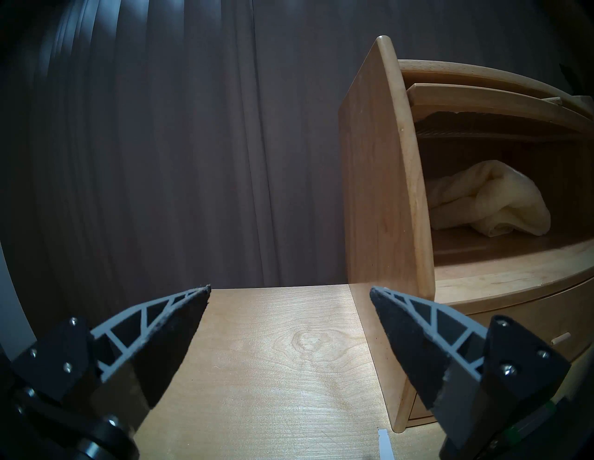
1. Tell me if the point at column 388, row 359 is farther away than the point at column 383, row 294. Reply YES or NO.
YES
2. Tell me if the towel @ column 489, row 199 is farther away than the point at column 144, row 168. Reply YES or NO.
NO
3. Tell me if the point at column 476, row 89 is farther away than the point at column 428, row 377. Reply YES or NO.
YES
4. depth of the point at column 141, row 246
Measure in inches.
Looks like 44.1 inches.
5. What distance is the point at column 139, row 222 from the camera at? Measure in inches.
About 43.1 inches.
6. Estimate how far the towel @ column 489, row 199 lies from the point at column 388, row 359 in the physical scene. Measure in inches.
Around 8.8 inches, point to point.
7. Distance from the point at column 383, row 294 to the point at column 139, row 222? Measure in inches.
Estimated: 51.4 inches.
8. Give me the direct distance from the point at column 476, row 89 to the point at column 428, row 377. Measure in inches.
9.0 inches
